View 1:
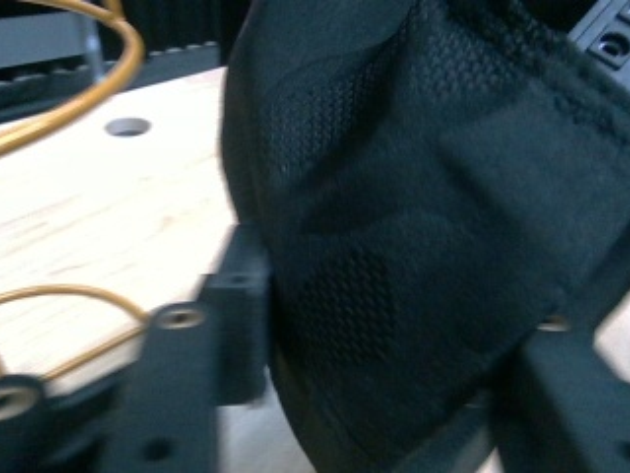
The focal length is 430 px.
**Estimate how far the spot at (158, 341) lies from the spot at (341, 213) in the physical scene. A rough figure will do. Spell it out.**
Four centimetres

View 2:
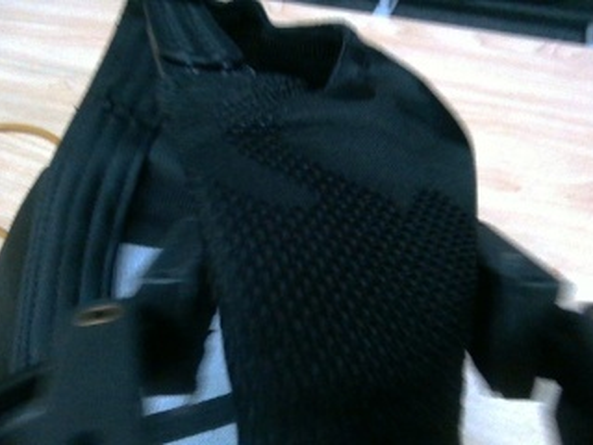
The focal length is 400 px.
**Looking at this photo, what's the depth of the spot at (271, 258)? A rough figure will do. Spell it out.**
Seven centimetres

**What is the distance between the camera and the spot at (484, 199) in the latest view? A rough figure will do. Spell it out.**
Twenty-six centimetres

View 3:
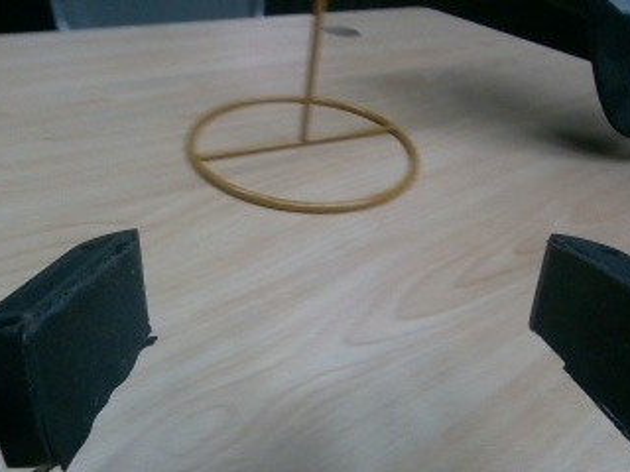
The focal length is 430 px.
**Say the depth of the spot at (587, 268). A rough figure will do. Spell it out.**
Eight centimetres

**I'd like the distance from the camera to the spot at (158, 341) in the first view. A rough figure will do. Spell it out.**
Seven centimetres

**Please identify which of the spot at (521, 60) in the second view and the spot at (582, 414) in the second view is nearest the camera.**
The spot at (582, 414) in the second view

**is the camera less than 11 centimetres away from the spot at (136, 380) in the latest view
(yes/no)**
No

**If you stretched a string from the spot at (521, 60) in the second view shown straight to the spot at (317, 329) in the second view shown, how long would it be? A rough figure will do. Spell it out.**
Thirty-seven centimetres

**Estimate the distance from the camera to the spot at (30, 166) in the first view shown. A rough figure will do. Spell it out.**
Thirty-nine centimetres

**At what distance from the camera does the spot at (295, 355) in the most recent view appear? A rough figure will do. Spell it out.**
Seventeen centimetres

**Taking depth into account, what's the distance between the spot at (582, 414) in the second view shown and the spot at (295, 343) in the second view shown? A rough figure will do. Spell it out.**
Five centimetres

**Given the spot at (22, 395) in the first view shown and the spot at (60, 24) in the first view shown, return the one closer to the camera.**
The spot at (22, 395) in the first view shown

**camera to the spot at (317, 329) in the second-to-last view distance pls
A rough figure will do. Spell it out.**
Seven centimetres

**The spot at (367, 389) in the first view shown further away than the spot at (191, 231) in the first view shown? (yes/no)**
No

